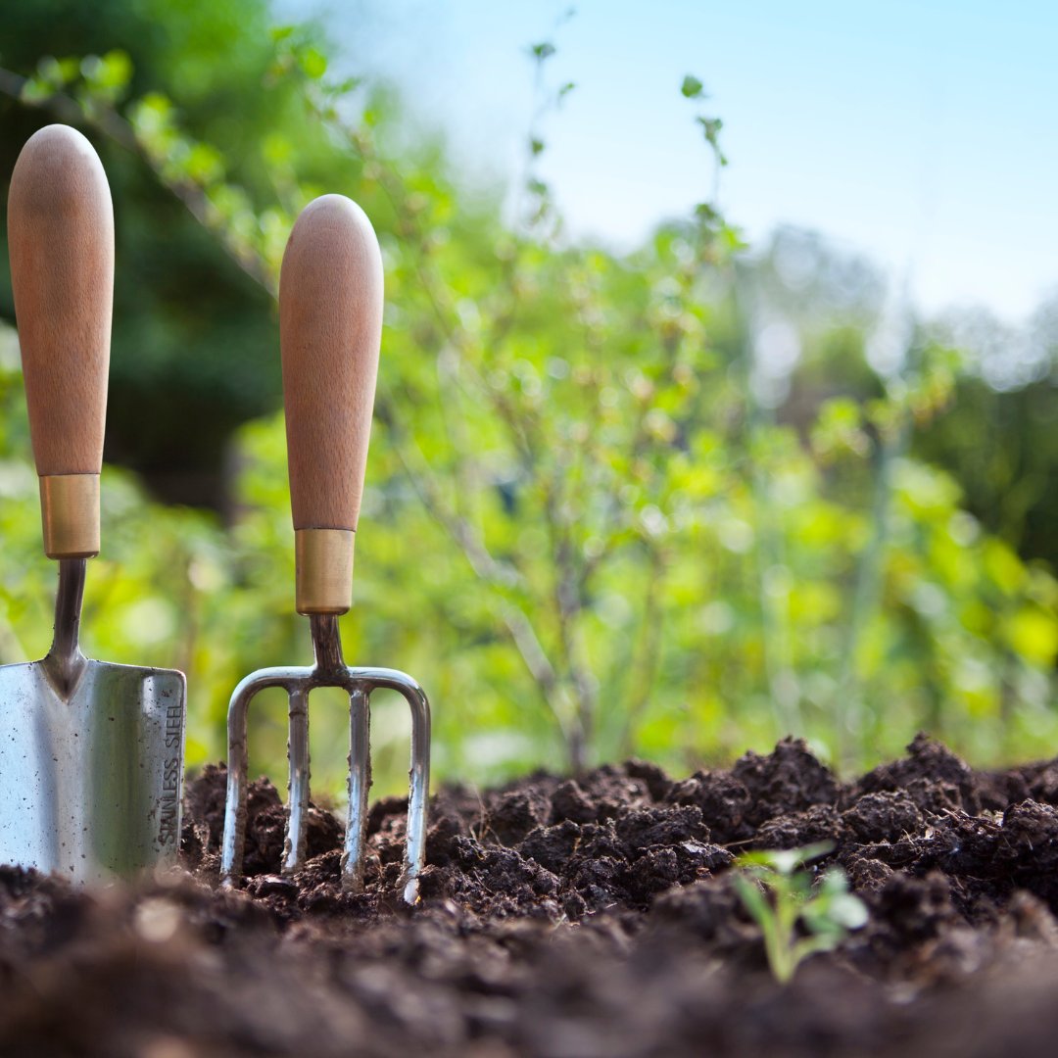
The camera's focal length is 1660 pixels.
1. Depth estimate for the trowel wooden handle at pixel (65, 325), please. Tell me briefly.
I'd estimate 0.639 metres.
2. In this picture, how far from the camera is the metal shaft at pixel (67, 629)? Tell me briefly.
I'd estimate 0.655 metres.
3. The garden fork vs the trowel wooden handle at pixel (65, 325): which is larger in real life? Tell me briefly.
The garden fork, at its longest.
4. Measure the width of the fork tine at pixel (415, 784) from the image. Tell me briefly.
Something like 0.006 metres.
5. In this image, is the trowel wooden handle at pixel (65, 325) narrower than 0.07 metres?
yes
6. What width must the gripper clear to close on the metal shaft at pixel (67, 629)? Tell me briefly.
0.010 metres
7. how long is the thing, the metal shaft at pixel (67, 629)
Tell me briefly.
Around 0.055 metres, longest side.
